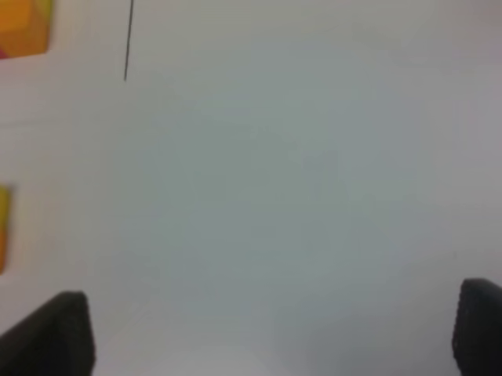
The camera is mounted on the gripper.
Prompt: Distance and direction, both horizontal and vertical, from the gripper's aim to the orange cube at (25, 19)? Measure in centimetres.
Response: Correction is 20.5 cm to the left and 4.6 cm up.

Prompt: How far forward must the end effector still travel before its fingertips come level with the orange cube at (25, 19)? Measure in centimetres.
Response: 38.9 cm or so.

